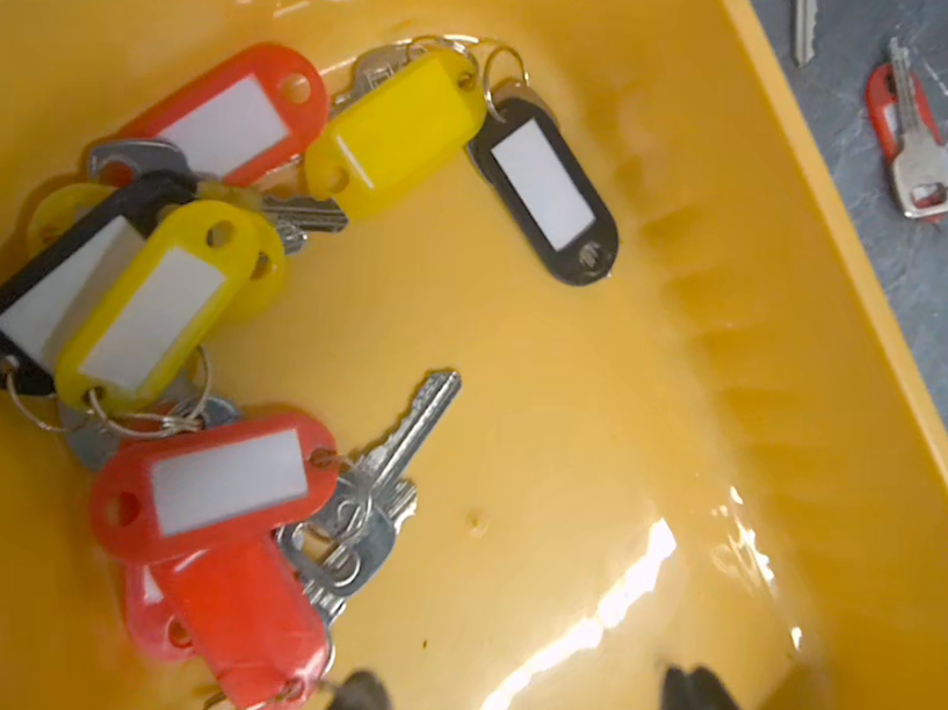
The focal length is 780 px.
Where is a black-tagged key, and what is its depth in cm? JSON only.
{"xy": [521, 150], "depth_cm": 19.4}
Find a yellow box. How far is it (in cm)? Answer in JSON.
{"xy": [690, 478], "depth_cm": 20.9}
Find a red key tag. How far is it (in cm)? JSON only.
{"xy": [243, 121], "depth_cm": 16.5}
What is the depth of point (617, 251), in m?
0.204
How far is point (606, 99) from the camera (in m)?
0.194
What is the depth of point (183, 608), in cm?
15.5
